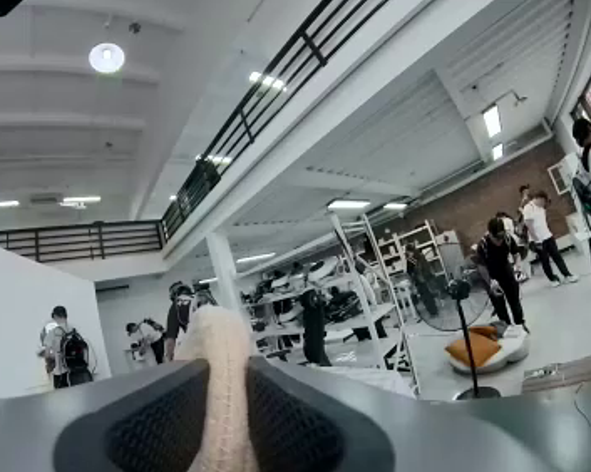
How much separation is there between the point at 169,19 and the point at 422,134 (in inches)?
181.82

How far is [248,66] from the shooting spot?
15.593 feet

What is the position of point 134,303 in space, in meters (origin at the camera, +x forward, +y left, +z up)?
(5.053, 3.706, -1.644)

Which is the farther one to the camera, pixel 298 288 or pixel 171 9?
pixel 171 9

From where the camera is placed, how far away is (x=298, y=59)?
8.477ft

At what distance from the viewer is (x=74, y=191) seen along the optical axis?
597.4 centimetres

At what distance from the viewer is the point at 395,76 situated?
5.542ft

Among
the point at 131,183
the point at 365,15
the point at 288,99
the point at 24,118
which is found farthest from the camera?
the point at 131,183

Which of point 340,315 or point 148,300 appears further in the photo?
point 148,300

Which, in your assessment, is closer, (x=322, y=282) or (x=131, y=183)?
(x=322, y=282)

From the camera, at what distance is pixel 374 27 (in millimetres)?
1616

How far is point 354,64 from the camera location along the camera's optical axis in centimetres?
181.1

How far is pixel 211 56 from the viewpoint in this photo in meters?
3.47

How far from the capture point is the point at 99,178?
6109 millimetres

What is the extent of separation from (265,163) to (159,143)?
152.65 inches

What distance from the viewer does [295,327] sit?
9.524ft

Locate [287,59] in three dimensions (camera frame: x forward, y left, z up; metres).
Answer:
(2.755, 0.010, 2.139)

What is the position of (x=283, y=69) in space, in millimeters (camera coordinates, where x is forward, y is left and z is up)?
(2633, 57, 1905)

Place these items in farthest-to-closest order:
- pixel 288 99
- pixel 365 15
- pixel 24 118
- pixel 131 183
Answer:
pixel 131 183 → pixel 24 118 → pixel 288 99 → pixel 365 15

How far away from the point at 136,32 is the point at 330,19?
122.62 inches

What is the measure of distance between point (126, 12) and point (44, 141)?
3.81m

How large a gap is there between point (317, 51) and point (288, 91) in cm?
63.2

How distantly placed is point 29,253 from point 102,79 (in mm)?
3957
